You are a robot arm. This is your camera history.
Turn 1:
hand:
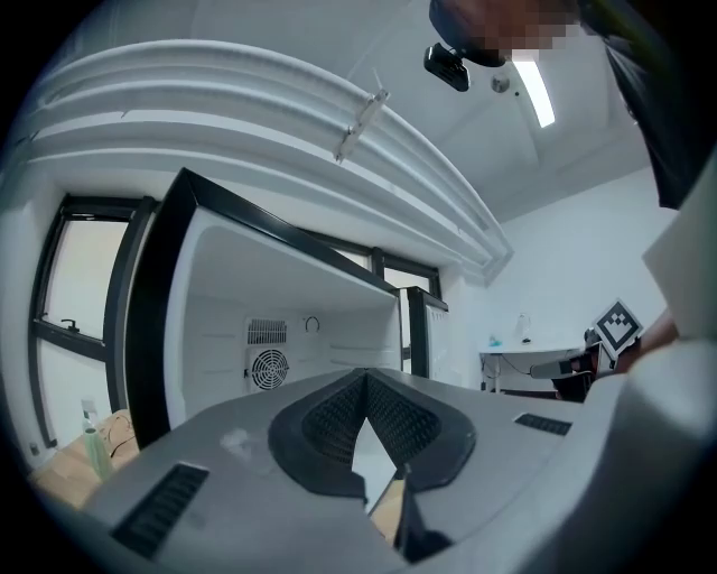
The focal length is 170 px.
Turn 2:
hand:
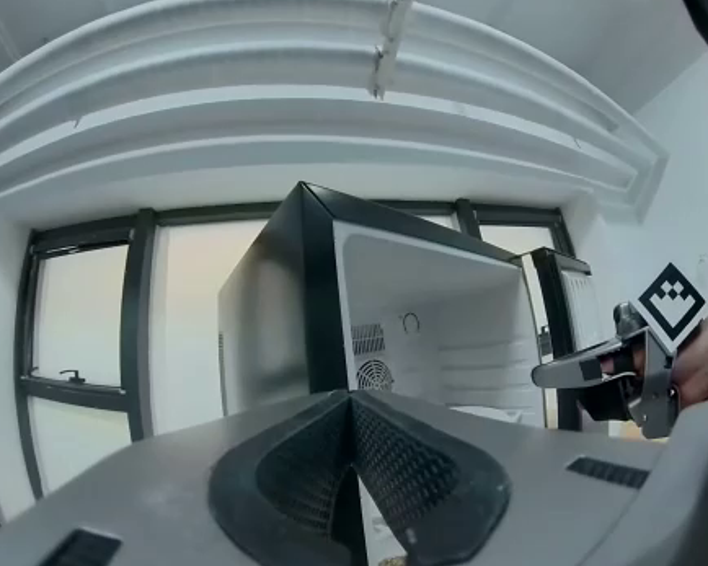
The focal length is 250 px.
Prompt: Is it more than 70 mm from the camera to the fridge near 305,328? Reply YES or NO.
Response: YES

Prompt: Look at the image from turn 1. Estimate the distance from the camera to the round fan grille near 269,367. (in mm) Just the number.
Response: 289

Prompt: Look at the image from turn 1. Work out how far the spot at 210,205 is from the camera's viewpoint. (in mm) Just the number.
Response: 79

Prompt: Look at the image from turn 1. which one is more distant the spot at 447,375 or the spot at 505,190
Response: spot at 505,190

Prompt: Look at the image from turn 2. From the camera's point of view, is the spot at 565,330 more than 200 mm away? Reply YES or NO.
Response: YES

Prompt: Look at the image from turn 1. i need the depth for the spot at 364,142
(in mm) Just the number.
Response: 687

